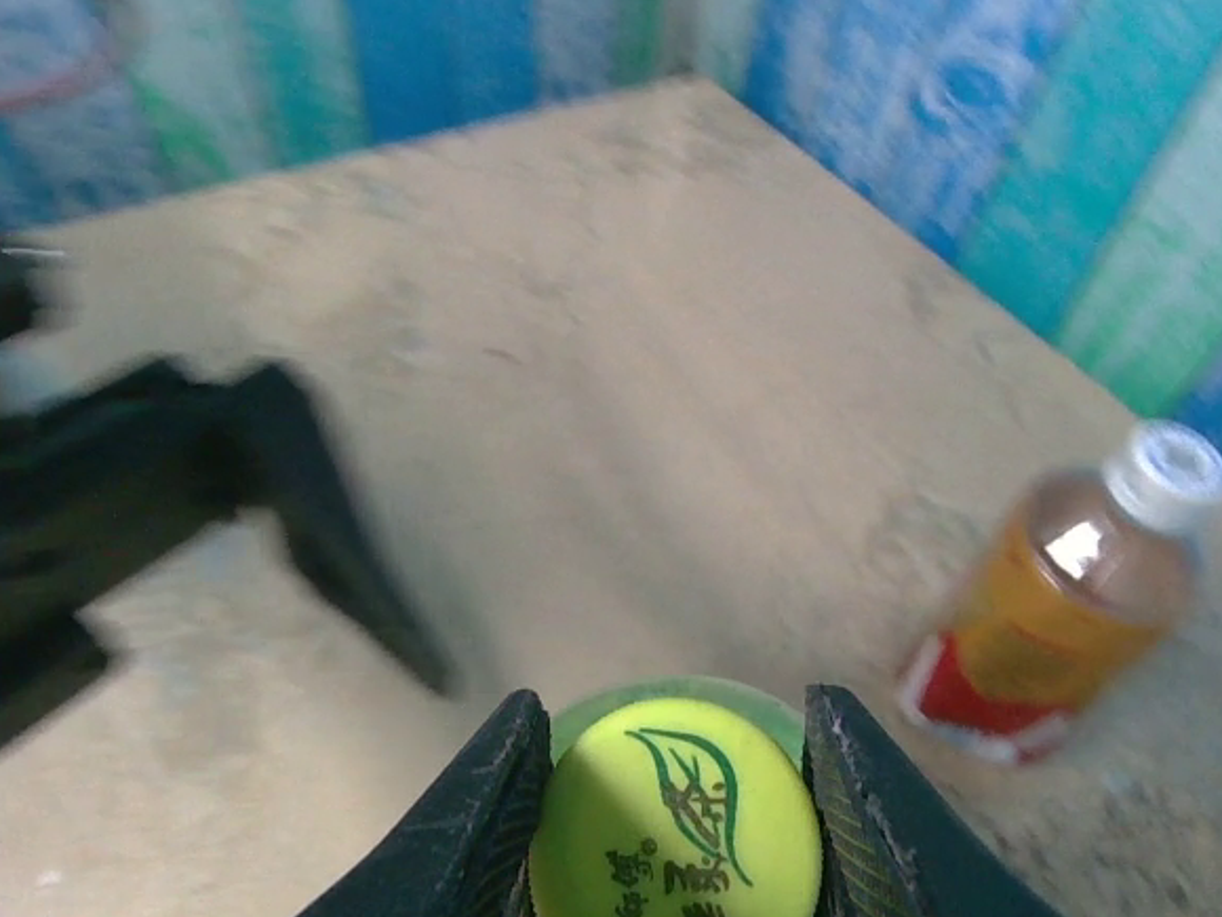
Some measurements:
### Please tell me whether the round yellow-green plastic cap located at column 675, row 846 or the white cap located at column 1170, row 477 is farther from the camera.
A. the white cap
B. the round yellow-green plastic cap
A

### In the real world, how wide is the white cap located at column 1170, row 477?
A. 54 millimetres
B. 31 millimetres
B

